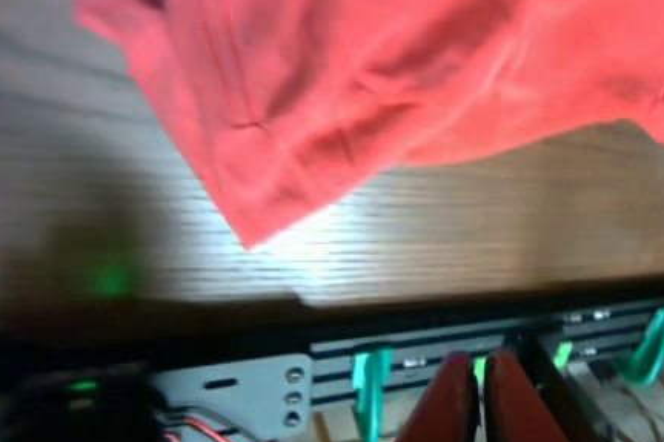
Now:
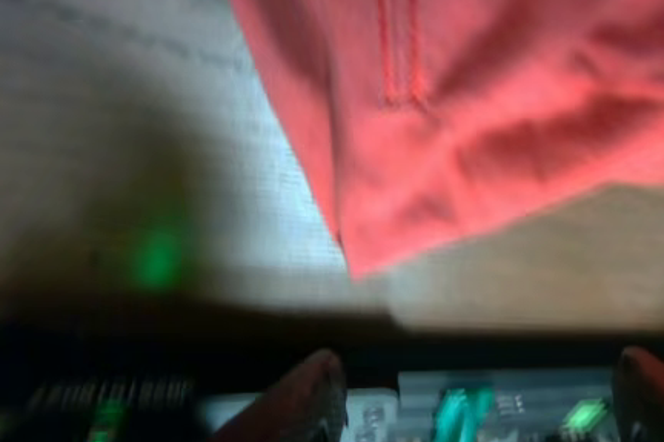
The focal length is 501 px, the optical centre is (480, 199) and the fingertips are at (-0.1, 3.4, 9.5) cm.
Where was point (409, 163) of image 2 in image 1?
[264, 162]
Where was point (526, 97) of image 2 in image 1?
[324, 112]
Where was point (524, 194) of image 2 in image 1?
[346, 175]
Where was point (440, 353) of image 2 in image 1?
[343, 325]
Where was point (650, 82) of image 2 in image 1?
[403, 92]
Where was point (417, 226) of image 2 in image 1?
[281, 206]
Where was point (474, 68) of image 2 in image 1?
[287, 99]
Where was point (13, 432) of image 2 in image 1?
[16, 406]
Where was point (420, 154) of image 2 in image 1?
[270, 156]
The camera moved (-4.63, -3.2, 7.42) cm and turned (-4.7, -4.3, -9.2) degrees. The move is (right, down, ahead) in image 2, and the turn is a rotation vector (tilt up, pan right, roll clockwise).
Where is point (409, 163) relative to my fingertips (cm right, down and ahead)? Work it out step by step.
Same point in image 1: (264, 162)
Lens distortion: small
Without the rotation = (264, 162) rotated by (4.7, 4.3, 9.2) degrees = (317, 91)
Shift in x = 317 - 409 = -92 px
Pixels from centre = 317 - 480 = -163 px
Depth = (focal length * move right - pixels from centre * move ahead) / shift = (501 * (-4.63) - (-163) * 7.42) / (-92) = (-2319.63 - (-1209.46)) / (-92) = -1110.17 / (-92) = 12.1 cm
Right of the camera = (x - centre x) * depth / focal length = (409 - 480) * 12.1 / 501 = -1.7 cm
Down from the camera = (y - centre y) * depth / focal length = (163 - 199) * 12.1 / 501 = -0.9 cm
From the fingertips = (right, down, depth) - fingertips = (-1.7, -0.9, 12.1) - (-0.1, 3.4, 9.5) = (-1.6, -4.3, 2.6) cm
Would closing now pinch that exact spot? no
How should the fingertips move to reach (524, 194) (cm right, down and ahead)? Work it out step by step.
Same point in image 1: (346, 175)
Lens distortion: small
Without the rotation = (346, 175) rotated by (4.7, 4.3, 9.2) degrees = (393, 116)
Shift in x = 393 - 524 = -131 px
Pixels from centre = 393 - 480 = -87 px
Depth = (focal length * move right - pixels from centre * move ahead) / shift = (501 * (-4.63) - (-87) * 7.42) / (-131) = (-2319.63 - (-645.54)) / (-131) = -1674.09 / (-131) = 12.8 cm
Right of the camera = (x - centre x) * depth / focal length = (524 - 480) * 12.8 / 501 = 1.1 cm
Down from the camera = (y - centre y) * depth / focal length = (194 - 199) * 12.8 / 501 = -0.1 cm
From the fingertips = (right, down, depth) - fingertips = (1.1, -0.1, 12.8) - (-0.1, 3.4, 9.5) = (1.2, -3.5, 3.3) cm
Would closing now pinch that exact spot? no
